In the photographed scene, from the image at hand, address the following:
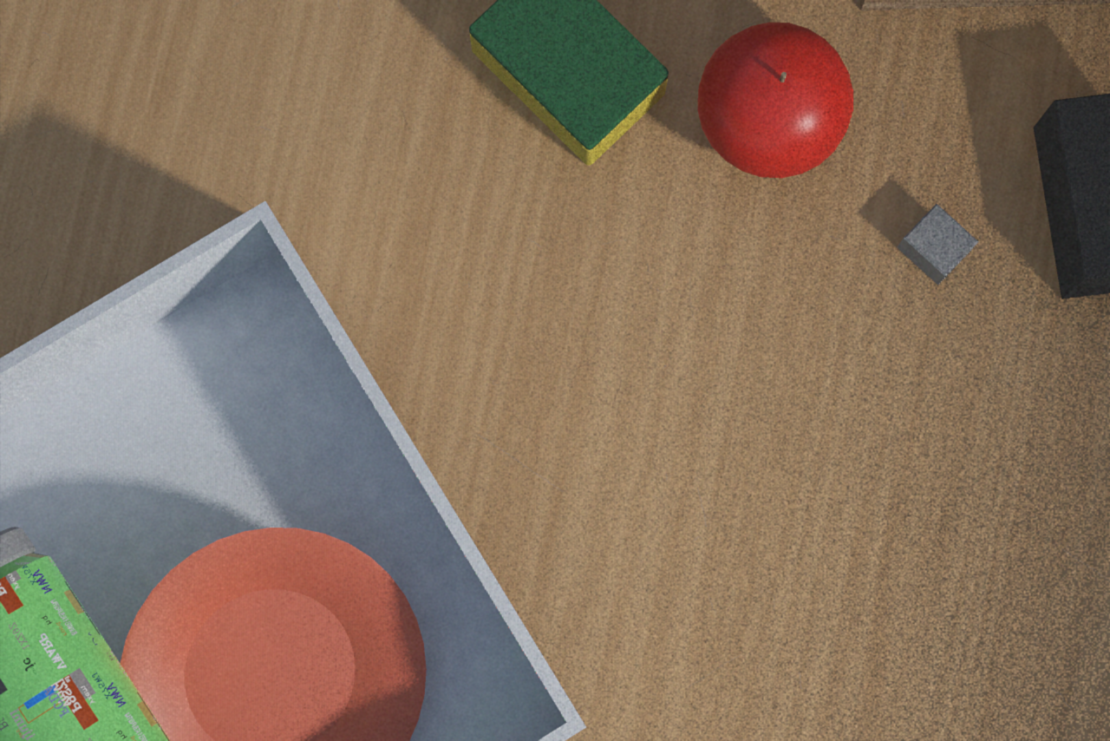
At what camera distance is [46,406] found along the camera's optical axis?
117.3 cm

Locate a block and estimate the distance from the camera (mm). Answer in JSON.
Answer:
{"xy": [937, 244], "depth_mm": 1163}

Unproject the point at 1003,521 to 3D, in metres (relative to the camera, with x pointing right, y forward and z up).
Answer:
(0.230, 1.165, -0.077)

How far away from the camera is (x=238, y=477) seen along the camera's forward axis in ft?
3.828

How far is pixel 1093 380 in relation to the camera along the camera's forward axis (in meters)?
1.177

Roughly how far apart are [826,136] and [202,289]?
1.078 ft

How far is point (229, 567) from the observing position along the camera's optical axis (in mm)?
1107

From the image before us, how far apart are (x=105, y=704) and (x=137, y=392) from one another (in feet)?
0.659

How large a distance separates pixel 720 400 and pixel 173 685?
312 millimetres

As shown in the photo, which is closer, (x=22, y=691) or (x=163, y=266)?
(x=22, y=691)

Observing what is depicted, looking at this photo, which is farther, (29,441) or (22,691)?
(29,441)

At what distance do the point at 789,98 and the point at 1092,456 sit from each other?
0.803 ft

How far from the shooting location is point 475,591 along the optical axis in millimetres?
1157

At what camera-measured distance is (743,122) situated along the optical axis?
113.2 cm

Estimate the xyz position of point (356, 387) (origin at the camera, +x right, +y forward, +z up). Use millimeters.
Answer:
(-102, 1174, -9)

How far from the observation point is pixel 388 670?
1135mm

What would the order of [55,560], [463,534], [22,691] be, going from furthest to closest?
[55,560] > [463,534] > [22,691]

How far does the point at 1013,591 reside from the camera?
1.159 m
